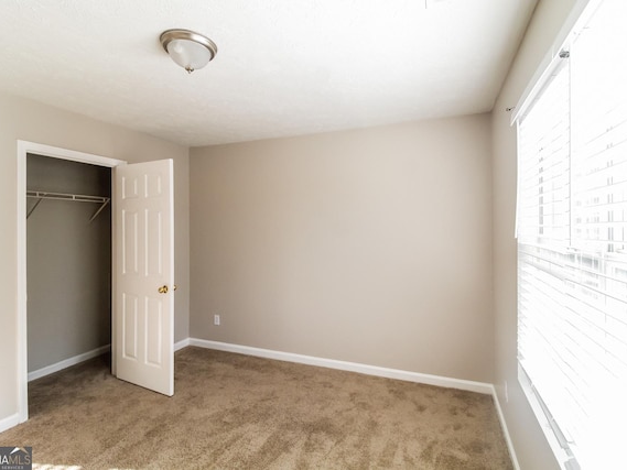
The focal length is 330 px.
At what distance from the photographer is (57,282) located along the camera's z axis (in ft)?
10.9

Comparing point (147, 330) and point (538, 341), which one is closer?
point (538, 341)

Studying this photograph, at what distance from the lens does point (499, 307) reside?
251 centimetres

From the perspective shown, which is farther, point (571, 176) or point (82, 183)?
point (82, 183)

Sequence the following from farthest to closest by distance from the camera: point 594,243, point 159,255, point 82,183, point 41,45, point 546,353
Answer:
point 82,183, point 159,255, point 41,45, point 546,353, point 594,243

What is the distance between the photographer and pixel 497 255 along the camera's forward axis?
8.35ft

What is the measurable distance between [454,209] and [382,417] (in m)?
1.80

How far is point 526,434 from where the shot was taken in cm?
166

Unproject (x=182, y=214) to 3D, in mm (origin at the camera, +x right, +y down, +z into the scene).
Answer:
(-1569, -250, 3917)

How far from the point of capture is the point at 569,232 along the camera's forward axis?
44.3 inches

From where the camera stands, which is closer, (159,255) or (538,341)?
(538,341)

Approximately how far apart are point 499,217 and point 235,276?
8.93ft

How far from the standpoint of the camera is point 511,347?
2.04 meters

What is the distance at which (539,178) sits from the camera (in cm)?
154

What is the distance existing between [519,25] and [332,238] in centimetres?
218

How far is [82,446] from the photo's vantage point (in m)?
2.12

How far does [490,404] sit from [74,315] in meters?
4.07

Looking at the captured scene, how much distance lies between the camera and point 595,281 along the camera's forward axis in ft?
3.37

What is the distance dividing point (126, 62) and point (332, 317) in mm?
2673

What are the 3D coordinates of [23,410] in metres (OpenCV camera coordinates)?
(-2.13, 1.29, 2.41)

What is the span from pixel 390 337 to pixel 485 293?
3.07ft

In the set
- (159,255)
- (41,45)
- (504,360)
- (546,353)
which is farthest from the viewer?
(159,255)

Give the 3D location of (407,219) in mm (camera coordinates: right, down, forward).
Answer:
(867, -143, 3028)
